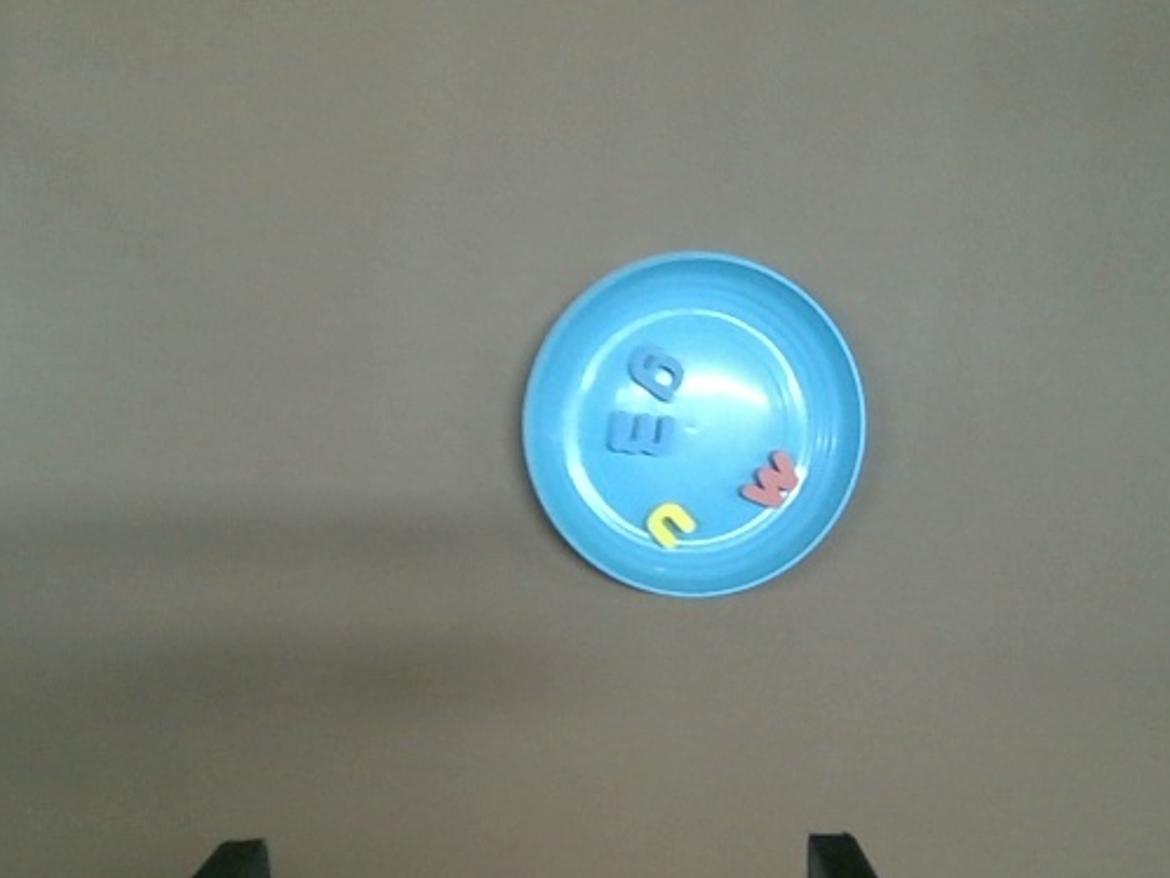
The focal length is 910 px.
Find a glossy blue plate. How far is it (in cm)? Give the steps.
Position in the image: (694, 402)
Edges: (694, 254), (694, 595)
Size in the image = 595 - 254 = 341 px
Actual size: about 19.6 cm
Depth = focal length * actual size / size in the image = 910 * 19.6 / 341 = 52.3 cm
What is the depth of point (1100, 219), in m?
0.54
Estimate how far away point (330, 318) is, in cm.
52.5
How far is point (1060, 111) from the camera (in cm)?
53.7
